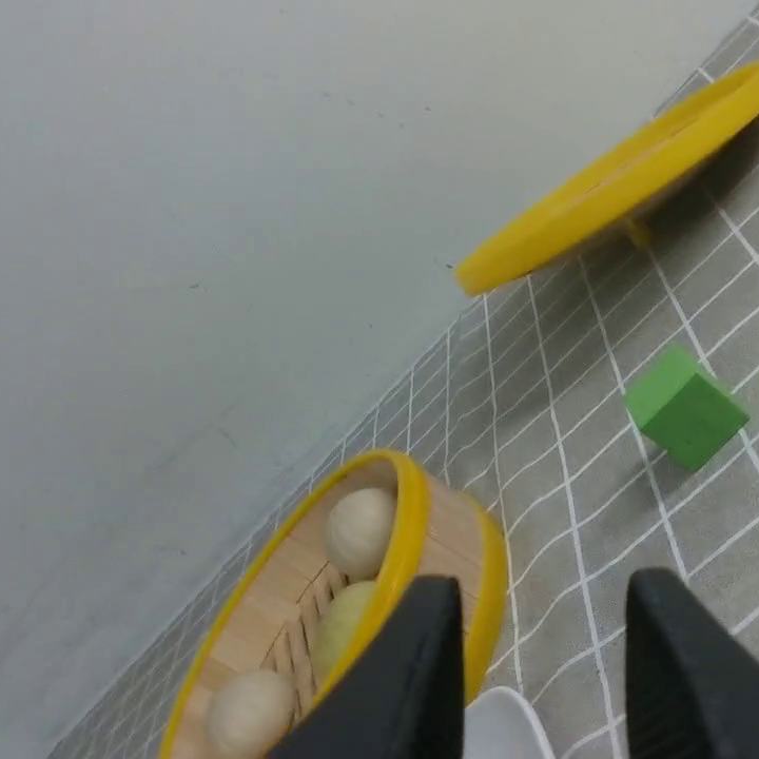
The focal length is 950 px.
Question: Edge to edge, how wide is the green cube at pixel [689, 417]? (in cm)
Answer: Edge to edge, the green cube at pixel [689, 417] spans 4.6 cm.

